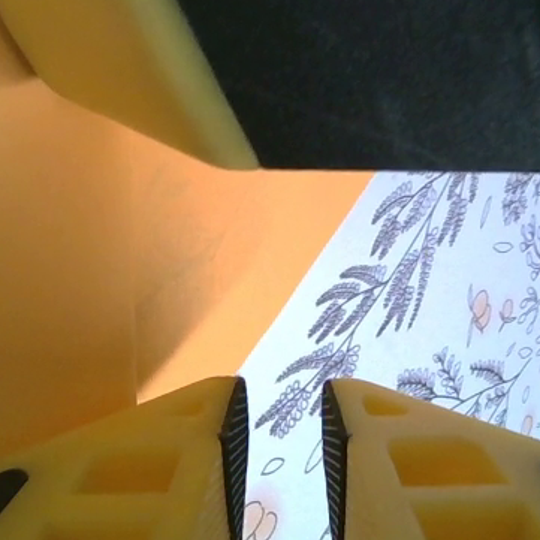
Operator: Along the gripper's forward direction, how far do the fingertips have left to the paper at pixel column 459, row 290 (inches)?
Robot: 3.0 inches.
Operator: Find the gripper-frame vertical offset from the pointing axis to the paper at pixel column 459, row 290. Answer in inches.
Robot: Down 1.3 inches.
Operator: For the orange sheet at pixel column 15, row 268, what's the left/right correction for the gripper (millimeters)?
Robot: Left 40 millimeters.
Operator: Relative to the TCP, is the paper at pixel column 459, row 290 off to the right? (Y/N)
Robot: Y.
